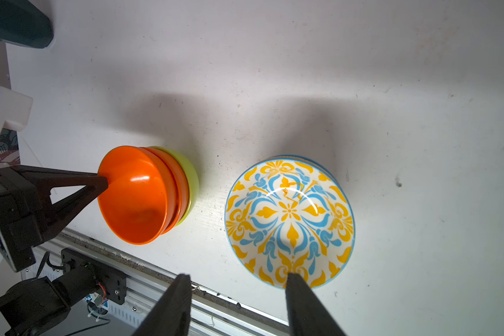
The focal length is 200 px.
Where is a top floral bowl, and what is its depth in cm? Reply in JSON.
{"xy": [290, 226], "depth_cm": 22.9}
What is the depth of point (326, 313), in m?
0.07
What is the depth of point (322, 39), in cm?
23.0
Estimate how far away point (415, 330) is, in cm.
24.7
